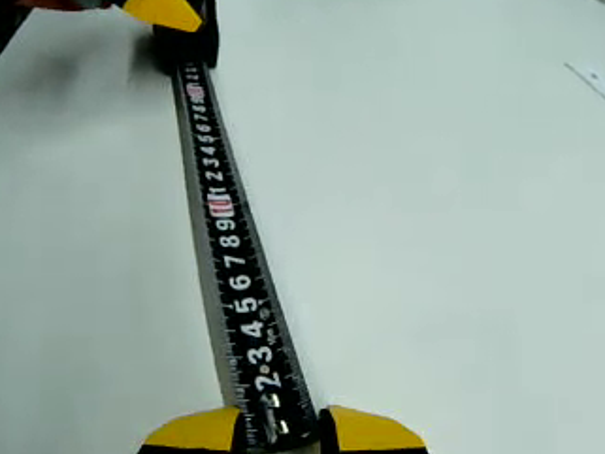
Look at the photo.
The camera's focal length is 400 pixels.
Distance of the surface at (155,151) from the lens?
20.5 centimetres

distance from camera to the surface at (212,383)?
13.2 centimetres

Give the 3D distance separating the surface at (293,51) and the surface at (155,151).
14.3 centimetres

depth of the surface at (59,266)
15.4 centimetres

